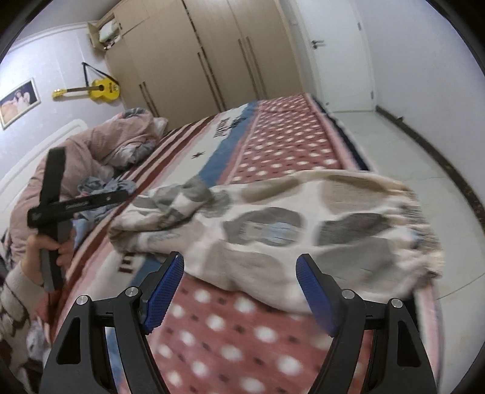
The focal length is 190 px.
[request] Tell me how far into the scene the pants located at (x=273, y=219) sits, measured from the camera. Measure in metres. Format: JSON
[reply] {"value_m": 0.265}
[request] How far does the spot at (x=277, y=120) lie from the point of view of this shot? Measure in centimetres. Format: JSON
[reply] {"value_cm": 64.9}
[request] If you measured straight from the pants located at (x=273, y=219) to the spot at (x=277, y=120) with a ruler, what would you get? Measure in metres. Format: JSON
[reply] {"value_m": 0.527}
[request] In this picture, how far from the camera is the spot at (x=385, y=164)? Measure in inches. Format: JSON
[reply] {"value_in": 41.1}
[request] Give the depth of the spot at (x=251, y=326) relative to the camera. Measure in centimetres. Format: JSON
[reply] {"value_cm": 16.6}
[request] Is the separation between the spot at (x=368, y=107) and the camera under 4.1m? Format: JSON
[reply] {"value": true}
